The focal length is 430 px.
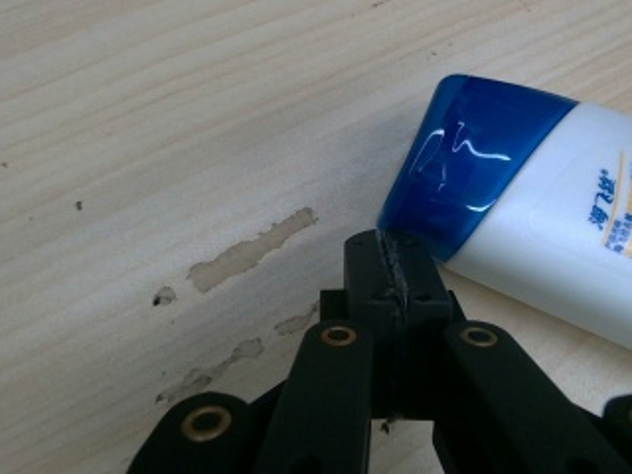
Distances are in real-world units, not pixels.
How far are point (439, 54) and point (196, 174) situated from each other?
3.45 inches

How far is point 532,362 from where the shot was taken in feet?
0.206

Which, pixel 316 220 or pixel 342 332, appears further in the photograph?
pixel 316 220

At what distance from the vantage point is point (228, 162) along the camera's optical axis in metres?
0.129

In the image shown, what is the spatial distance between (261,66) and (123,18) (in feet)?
0.158

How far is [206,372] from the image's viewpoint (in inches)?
4.45

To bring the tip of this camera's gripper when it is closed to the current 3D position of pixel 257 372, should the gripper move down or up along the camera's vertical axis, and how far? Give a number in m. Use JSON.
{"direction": "down", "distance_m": 0.028}

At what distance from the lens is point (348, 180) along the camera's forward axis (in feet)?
0.417

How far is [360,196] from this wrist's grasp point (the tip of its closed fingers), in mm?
24

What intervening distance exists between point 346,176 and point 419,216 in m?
0.040

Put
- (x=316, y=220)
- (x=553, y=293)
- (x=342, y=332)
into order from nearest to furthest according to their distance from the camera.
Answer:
(x=342, y=332) → (x=553, y=293) → (x=316, y=220)

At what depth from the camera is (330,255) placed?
0.397 feet

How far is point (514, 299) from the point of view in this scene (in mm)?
118

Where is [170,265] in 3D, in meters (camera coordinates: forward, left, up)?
(0.121, 0.040, -0.008)

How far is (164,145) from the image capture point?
5.13 inches

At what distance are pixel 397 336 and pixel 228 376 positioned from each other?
5.5 cm

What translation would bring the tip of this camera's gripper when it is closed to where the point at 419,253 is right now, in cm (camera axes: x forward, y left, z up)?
(-2.5, -0.4, 0.4)

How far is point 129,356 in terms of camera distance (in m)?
0.114

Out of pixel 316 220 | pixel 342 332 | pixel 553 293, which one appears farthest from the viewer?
pixel 316 220

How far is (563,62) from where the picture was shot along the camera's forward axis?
0.456ft

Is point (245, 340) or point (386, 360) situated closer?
point (386, 360)

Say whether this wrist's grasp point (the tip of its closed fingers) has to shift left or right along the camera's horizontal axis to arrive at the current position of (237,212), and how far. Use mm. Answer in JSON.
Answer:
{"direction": "left", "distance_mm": 39}

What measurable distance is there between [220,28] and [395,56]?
58 millimetres

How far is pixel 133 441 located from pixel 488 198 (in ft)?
0.346

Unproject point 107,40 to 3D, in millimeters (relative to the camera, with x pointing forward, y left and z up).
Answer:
(140, 66, 63)

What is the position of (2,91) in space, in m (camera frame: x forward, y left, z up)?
(0.135, 0.094, 0.044)
